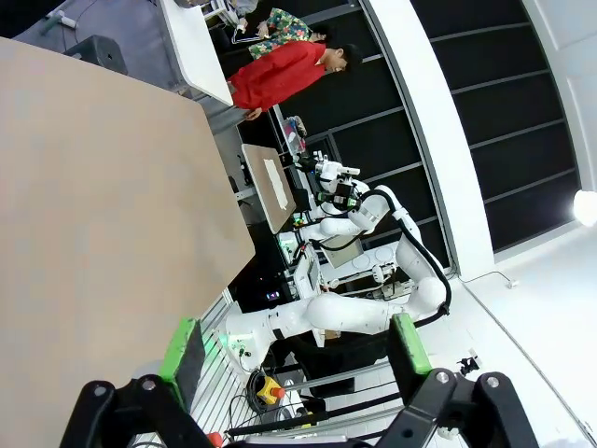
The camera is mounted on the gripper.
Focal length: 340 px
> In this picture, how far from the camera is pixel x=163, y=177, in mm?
747
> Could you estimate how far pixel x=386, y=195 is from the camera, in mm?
1084
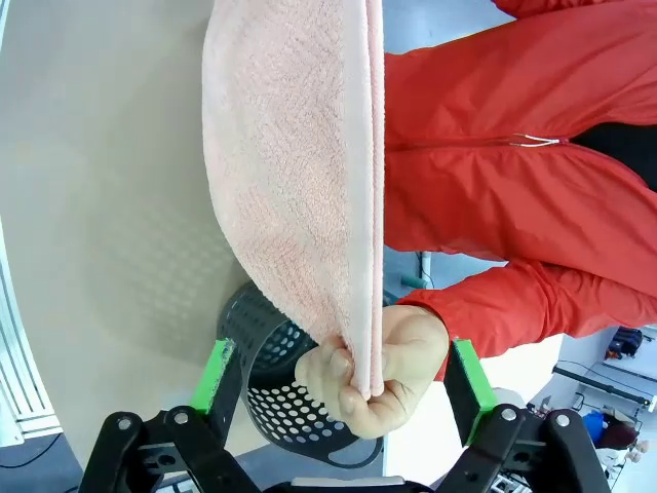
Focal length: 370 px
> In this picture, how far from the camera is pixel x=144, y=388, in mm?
515
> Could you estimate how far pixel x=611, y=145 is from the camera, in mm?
348
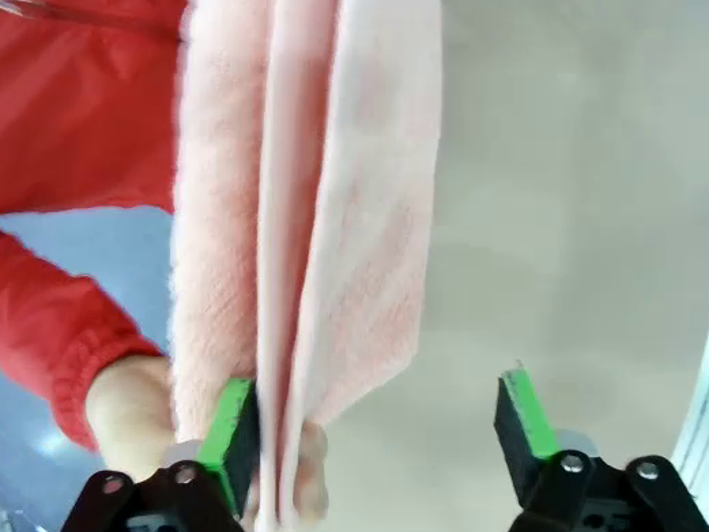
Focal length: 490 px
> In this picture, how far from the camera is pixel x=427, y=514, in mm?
598
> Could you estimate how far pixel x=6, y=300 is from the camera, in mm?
339
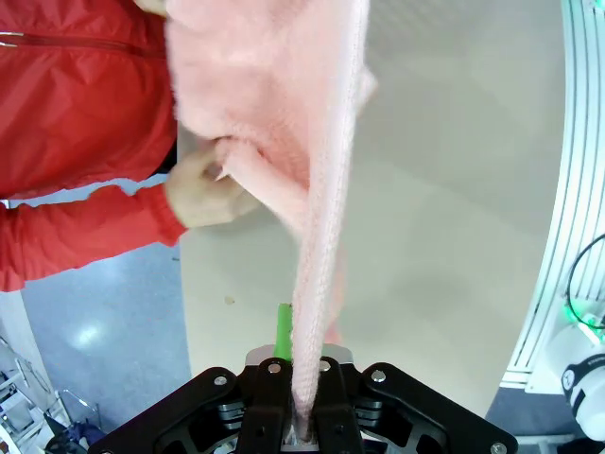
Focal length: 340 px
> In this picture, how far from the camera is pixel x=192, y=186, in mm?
398
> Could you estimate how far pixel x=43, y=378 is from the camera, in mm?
2812
